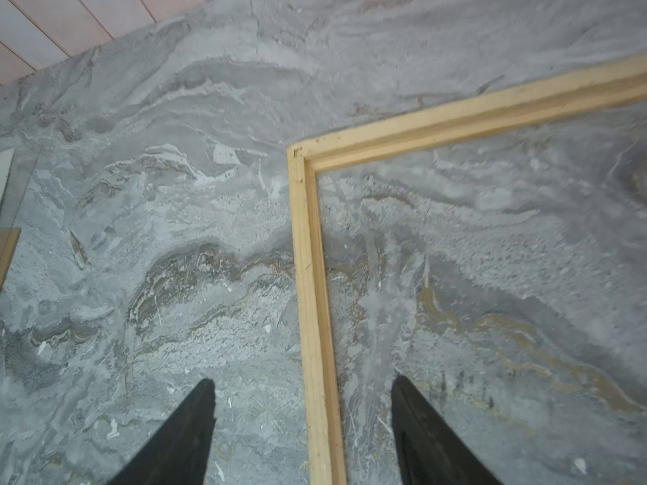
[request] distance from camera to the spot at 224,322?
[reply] 220 mm
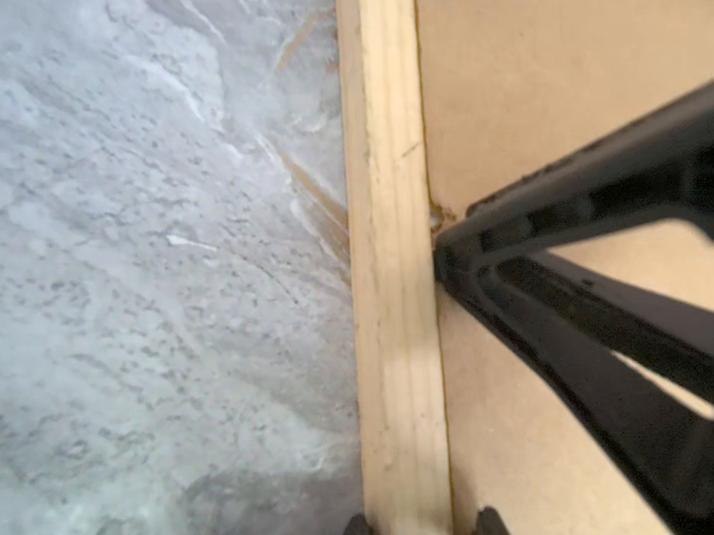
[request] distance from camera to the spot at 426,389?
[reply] 89 mm
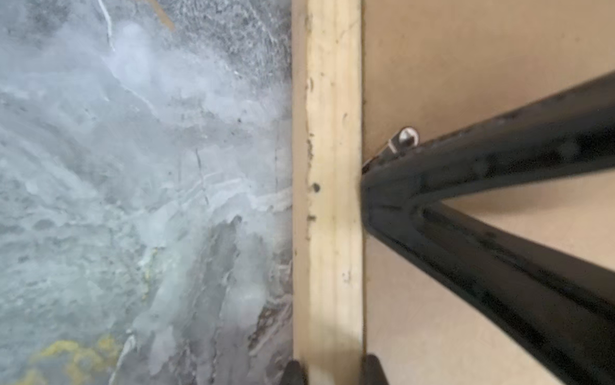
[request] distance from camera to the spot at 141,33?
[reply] 97 mm
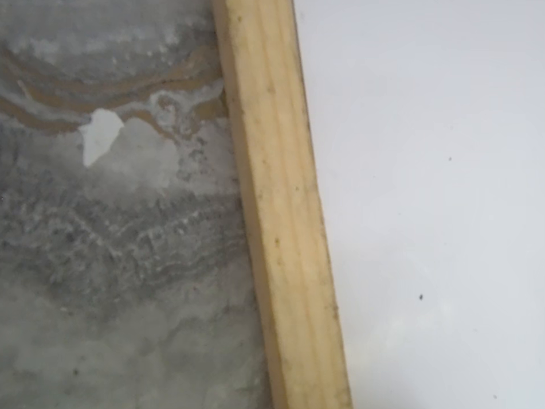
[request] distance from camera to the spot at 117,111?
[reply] 107 mm
